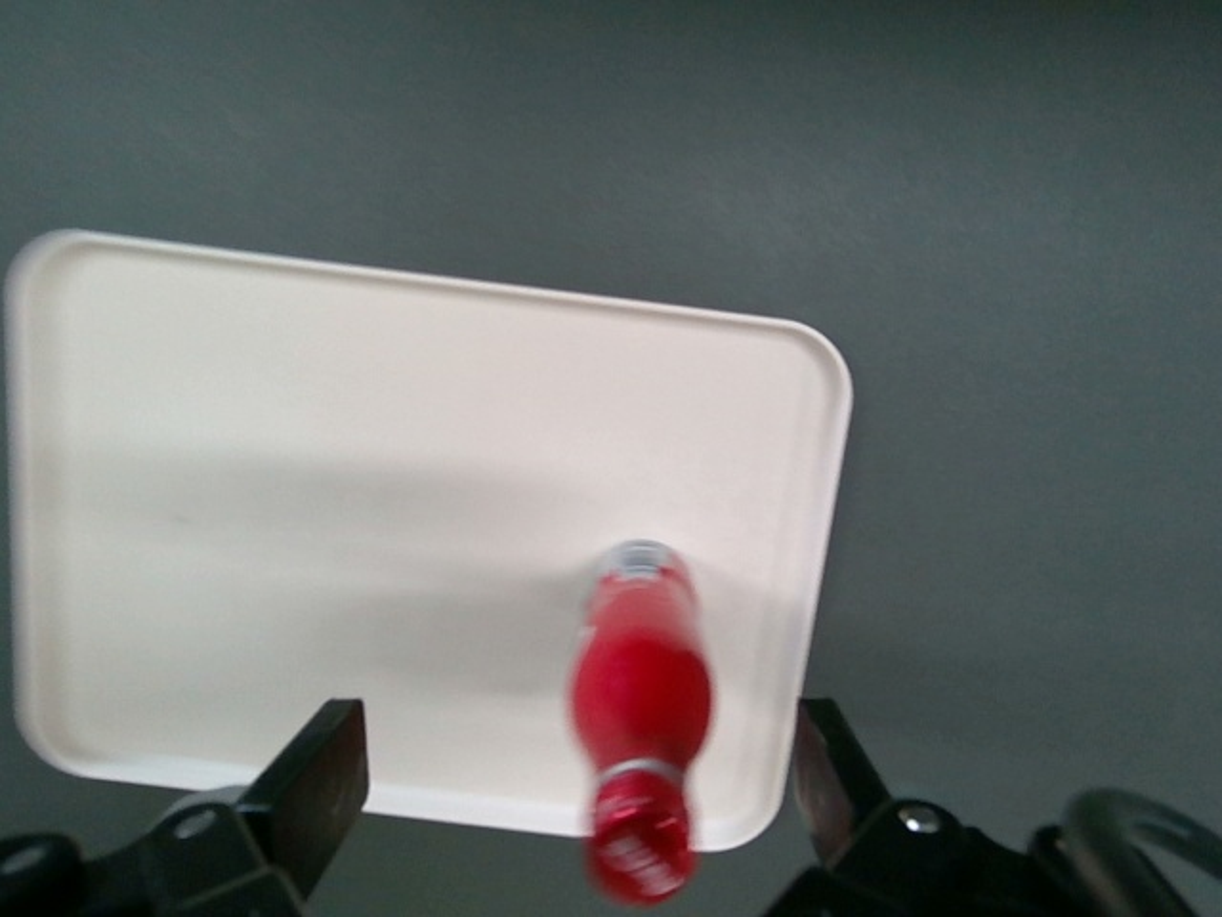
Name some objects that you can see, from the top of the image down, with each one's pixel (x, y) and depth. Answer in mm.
1. white rectangular tray: [252, 491]; 340 mm
2. red bottle: [640, 700]; 210 mm

